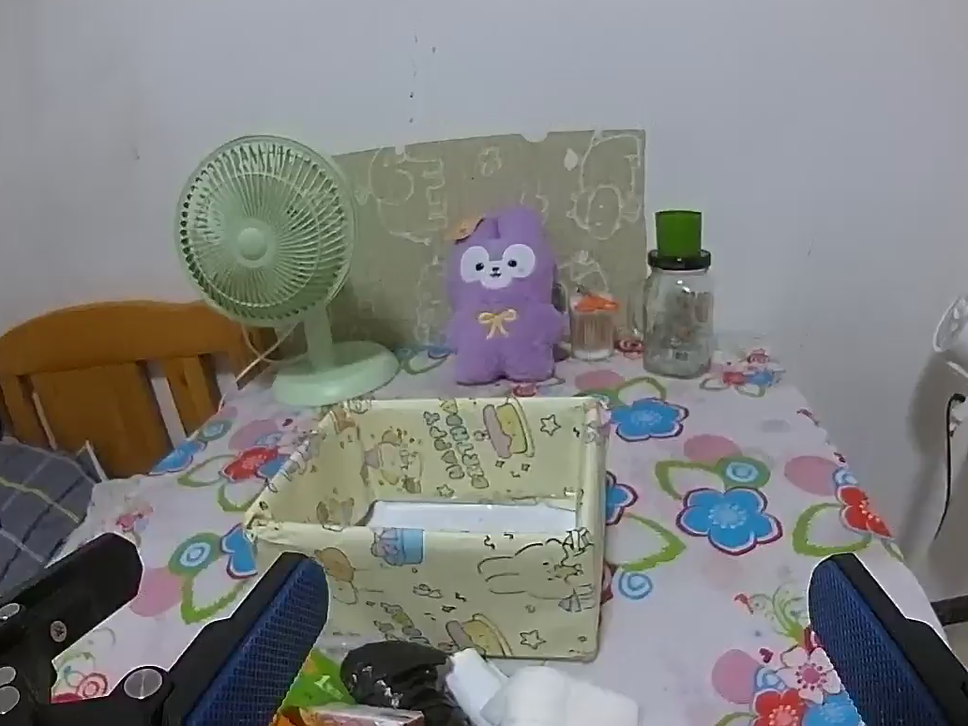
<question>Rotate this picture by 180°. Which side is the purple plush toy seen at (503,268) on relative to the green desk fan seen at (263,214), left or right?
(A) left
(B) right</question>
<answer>A</answer>
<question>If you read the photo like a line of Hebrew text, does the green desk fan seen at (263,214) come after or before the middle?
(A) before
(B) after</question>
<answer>B</answer>
